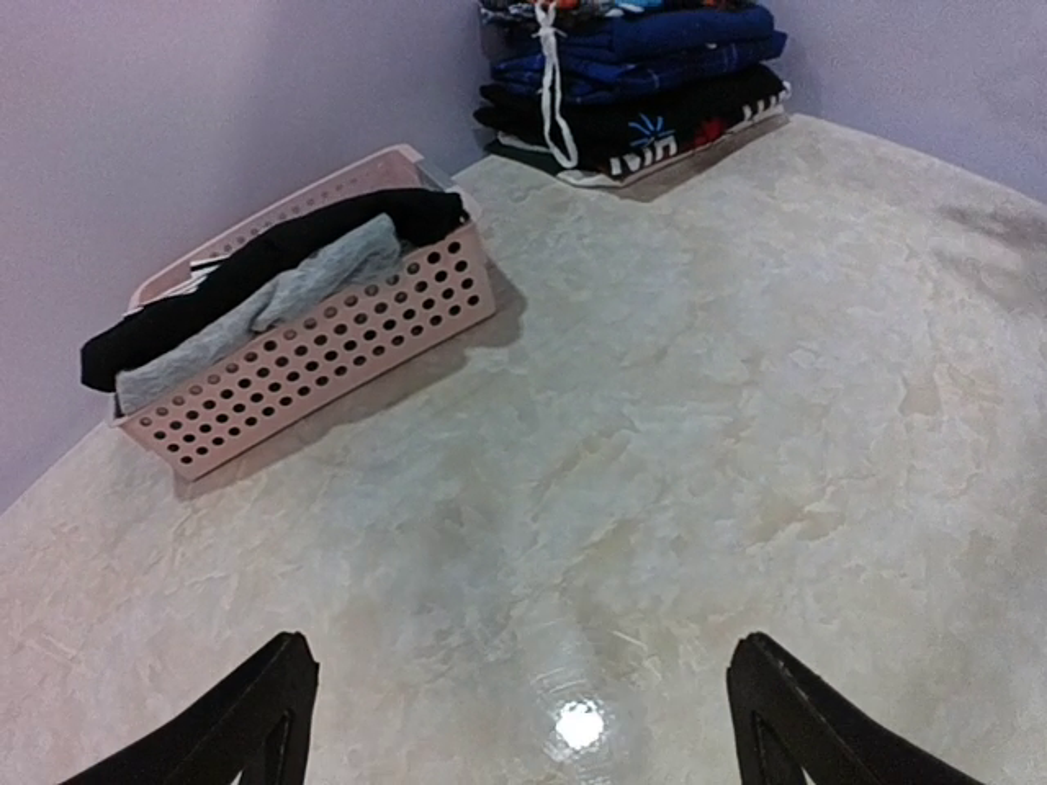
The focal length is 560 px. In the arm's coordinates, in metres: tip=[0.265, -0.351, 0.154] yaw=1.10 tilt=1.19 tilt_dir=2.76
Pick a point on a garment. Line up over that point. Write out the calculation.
Garment: pixel (362, 257)
Going straight down, the gripper lands at: (595, 748)
Error right in the picture ≈ -0.102 m
Error up in the picture ≈ 0.234 m
Picture right, in the arm's axes = (cos(yaw), sin(yaw)) = (cos(1.10), sin(1.10)) = (0.454, 0.891)
Picture up, in the arm's axes = (-sin(yaw), cos(yaw)) = (-0.891, 0.454)
Move = error right · picture right + error up · picture up = -0.102 · (0.454, 0.891) + 0.234 · (-0.891, 0.454) = (-0.255, 0.015) m
Goal = tip + move = (0.265, -0.351) + (-0.255, 0.015) = (0.010, -0.336) m
Distance to move = √((-0.255)² + 0.015²) = 0.255 m
Lined up before the move (within 0.02 m)? 0.255 ≥ 0.02, so no
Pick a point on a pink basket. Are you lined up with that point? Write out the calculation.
Pink basket: pixel (365, 331)
Going straight down, the gripper lands at: (595, 748)
Error right in the picture ≈ -0.127 m
Error up in the picture ≈ 0.244 m
Picture right, in the arm's axes = (cos(yaw), sin(yaw)) = (cos(1.10), sin(1.10)) = (0.454, 0.891)
Picture up, in the arm's axes = (-sin(yaw), cos(yaw)) = (-0.891, 0.454)
Move = error right · picture right + error up · picture up = -0.127 · (0.454, 0.891) + 0.244 · (-0.891, 0.454) = (-0.275, -0.002) m
Goal = tip + move = (0.265, -0.351) + (-0.275, -0.002) = (-0.010, -0.353) m
Distance to move = √((-0.275)² + (-0.002)²) = 0.275 m
Lined up (within 0.02 m)? 0.275 ≥ 0.02, so no
